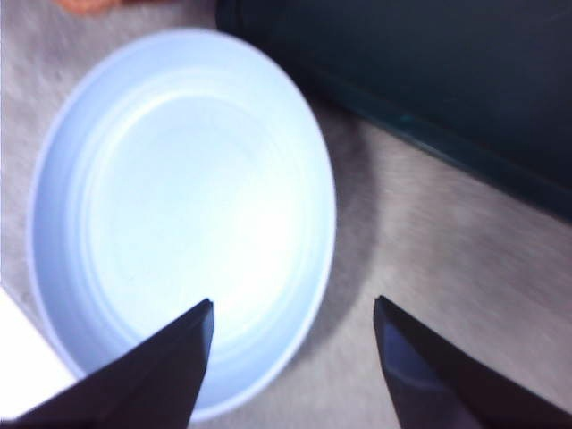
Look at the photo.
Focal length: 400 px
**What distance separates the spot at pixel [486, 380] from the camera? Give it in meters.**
Approximately 0.076 meters.

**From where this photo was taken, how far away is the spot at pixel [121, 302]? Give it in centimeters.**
That's 25.2 centimeters.

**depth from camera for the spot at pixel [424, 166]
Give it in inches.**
The depth is 7.2 inches.

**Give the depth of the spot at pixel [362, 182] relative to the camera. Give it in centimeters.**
It's about 19.5 centimeters away.

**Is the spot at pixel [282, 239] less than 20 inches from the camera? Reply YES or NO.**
YES

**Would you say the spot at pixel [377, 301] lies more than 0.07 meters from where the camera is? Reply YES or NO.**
YES

